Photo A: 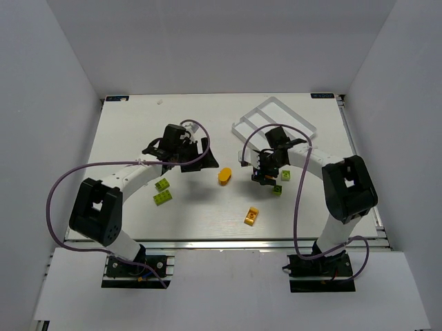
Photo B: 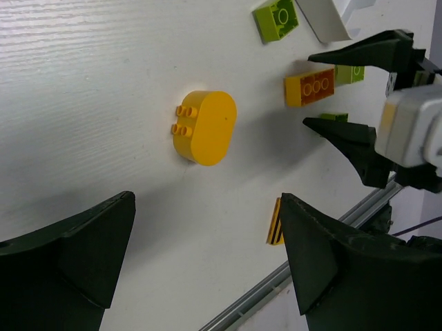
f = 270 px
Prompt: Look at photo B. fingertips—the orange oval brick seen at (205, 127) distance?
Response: 3.4 inches

